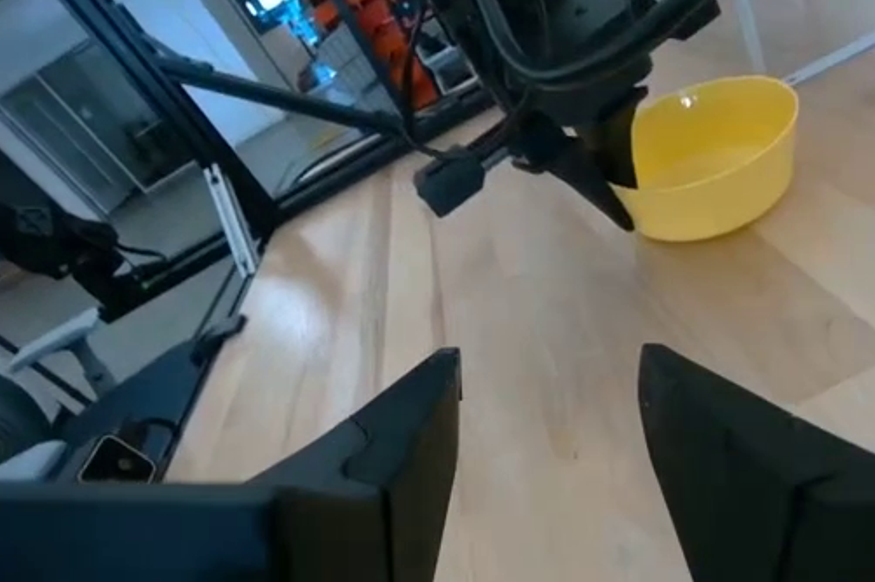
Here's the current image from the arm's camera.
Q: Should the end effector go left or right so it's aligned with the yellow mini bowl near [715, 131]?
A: Horizontally, the yellow mini bowl near [715, 131] is offset from the gripper to the right.
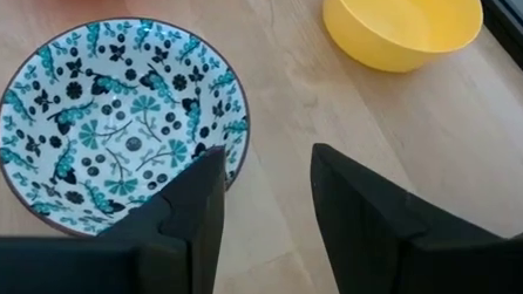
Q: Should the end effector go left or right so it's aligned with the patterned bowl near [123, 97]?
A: Horizontally, the patterned bowl near [123, 97] is offset from the gripper to the left.
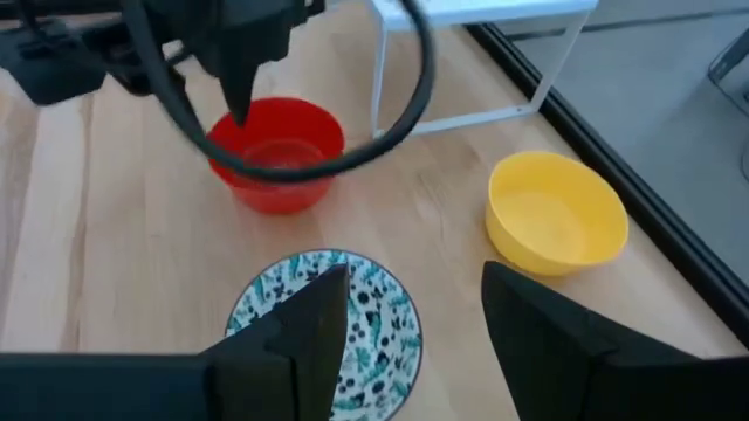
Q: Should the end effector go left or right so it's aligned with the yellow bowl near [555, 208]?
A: Horizontally, the yellow bowl near [555, 208] is offset from the gripper to the right.
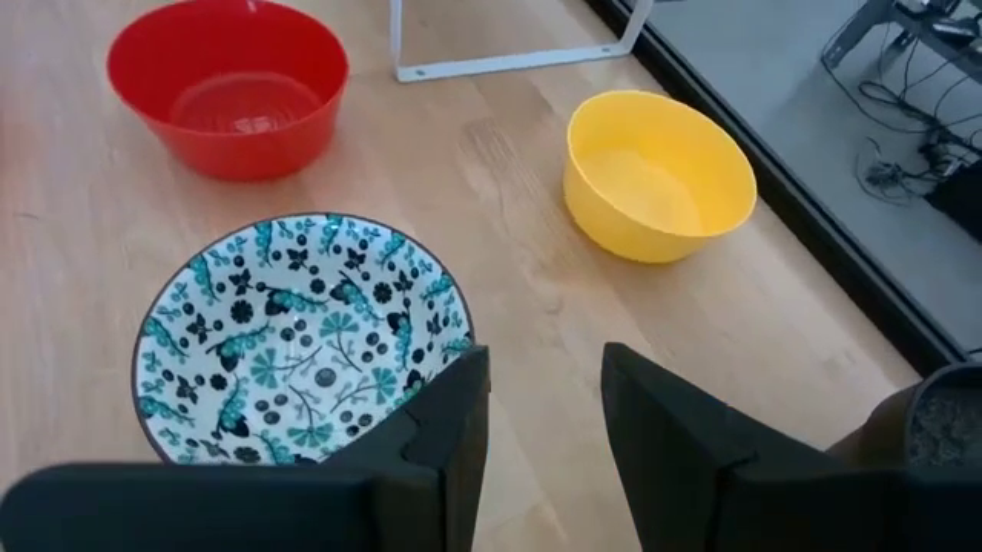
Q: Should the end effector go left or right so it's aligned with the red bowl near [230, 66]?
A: Horizontally, the red bowl near [230, 66] is offset from the gripper to the left.
